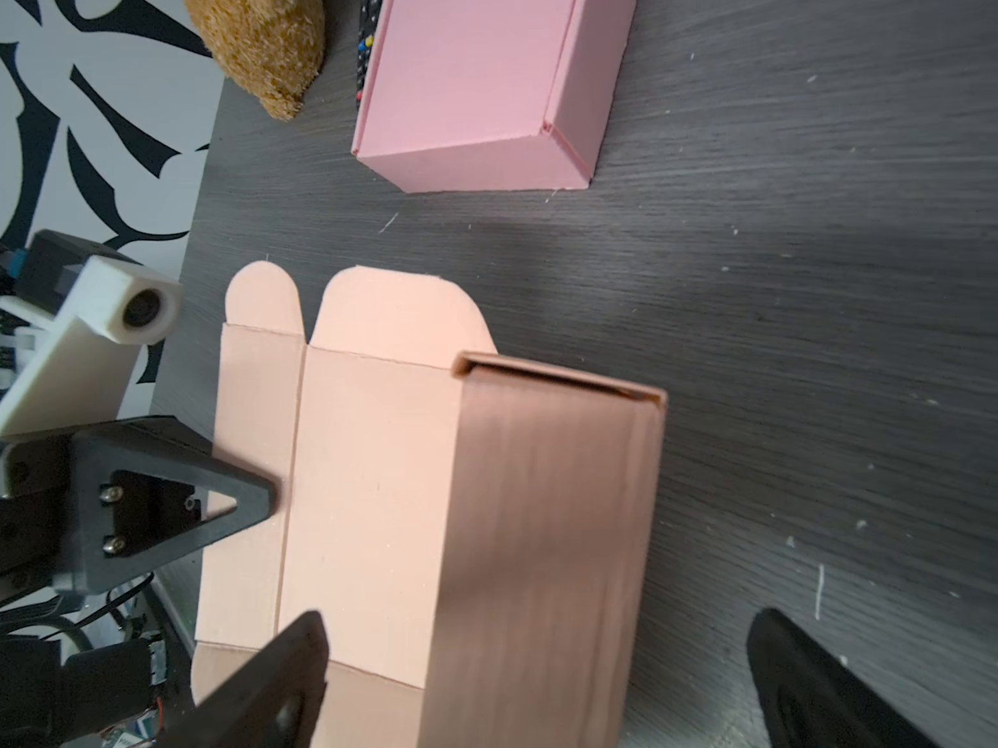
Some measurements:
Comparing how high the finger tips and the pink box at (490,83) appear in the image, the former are lower.
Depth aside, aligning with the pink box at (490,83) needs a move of 0.02 metres left and 0.12 metres up.
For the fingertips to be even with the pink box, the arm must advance 0.18 metres.
